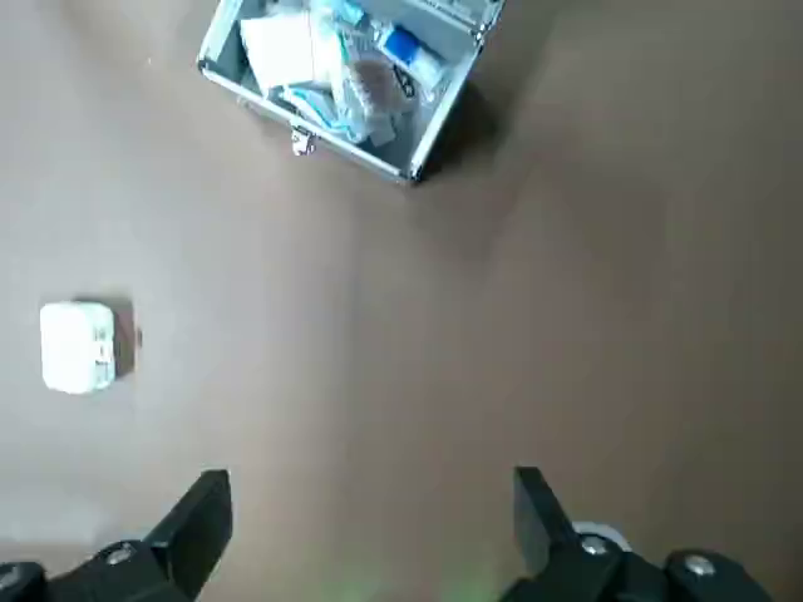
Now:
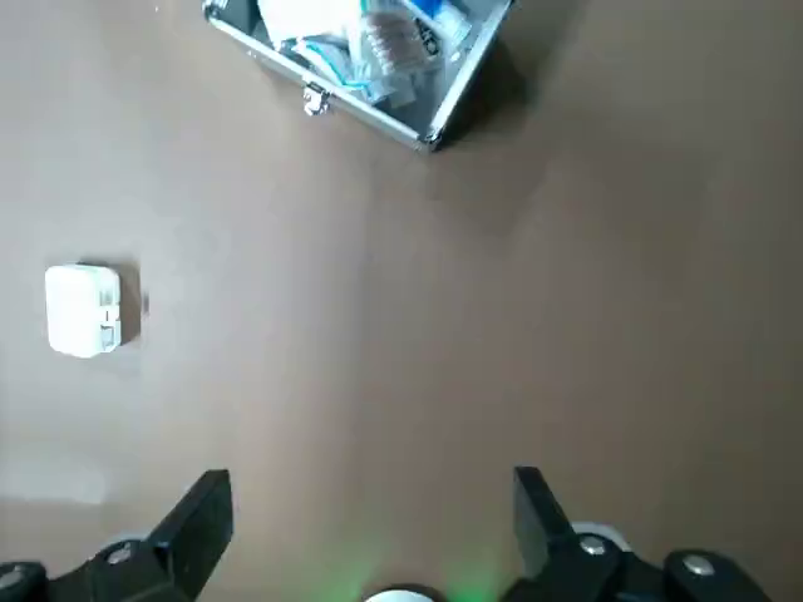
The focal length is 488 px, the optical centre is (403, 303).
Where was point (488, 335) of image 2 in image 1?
[473, 356]
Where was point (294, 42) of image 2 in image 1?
[281, 89]
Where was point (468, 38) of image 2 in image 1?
[442, 81]
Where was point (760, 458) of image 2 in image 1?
[737, 464]
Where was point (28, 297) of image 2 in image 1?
[23, 336]
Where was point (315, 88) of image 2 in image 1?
[302, 131]
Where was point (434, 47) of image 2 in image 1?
[411, 90]
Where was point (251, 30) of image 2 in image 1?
[240, 79]
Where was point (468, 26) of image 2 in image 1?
[442, 71]
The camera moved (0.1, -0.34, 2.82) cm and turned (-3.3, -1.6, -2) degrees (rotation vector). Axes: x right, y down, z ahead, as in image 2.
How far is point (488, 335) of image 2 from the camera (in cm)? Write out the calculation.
In image 1: (473, 356)
Lens distortion: small
Without the rotation = (473, 356) rotated by (3.3, 1.6, 2) degrees = (485, 331)
Parallax in y = 331 − 335 = -4 px, too small to triangulate
Estimated depth ≈ 61.4 cm
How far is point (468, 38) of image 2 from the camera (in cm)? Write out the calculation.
In image 1: (442, 81)
Lens distortion: small
Without the rotation = (442, 81) rotated by (3.3, 1.6, 2) degrees = (466, 47)
Parallax in y = 47 − 38 = 9 px, too small to triangulate
Estimated depth ≈ 52.7 cm
